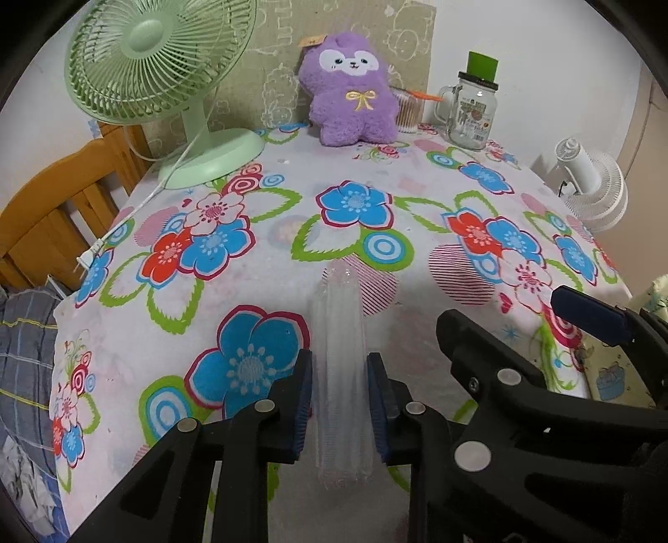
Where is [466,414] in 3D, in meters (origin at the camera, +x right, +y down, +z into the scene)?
(0.079, 0.075, 0.130)

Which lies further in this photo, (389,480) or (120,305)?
(120,305)

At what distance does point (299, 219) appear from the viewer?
229mm

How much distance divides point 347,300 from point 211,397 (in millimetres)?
102

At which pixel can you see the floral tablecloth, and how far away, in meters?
(266,267), 0.195 meters

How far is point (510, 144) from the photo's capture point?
49.8cm

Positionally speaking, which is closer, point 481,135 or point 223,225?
point 223,225

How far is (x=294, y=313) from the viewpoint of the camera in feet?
0.563

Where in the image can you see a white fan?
(593, 188)

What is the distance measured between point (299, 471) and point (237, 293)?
0.423 feet

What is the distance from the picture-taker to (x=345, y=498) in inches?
4.11

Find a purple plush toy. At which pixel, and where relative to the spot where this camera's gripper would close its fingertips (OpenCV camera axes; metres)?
(349, 90), offset (0.018, -0.315, 0.146)

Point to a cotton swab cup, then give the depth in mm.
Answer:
(407, 111), 351 mm

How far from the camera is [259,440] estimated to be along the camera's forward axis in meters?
0.060

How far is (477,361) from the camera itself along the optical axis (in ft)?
0.232

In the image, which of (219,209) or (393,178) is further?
(393,178)

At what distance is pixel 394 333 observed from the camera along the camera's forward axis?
0.163 m

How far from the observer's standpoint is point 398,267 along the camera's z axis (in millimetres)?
196

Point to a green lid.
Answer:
(482, 67)

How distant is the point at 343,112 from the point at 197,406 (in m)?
0.369

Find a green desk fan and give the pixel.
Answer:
(158, 67)

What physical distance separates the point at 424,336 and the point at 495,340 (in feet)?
0.301

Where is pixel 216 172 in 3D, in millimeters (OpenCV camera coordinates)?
(-158, -157, 284)
